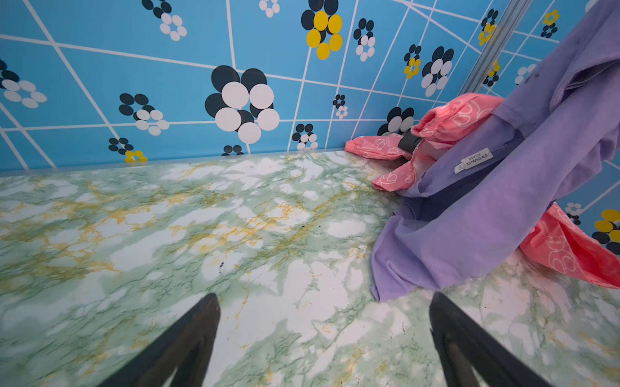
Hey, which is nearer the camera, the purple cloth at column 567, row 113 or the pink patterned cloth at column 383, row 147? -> purple cloth
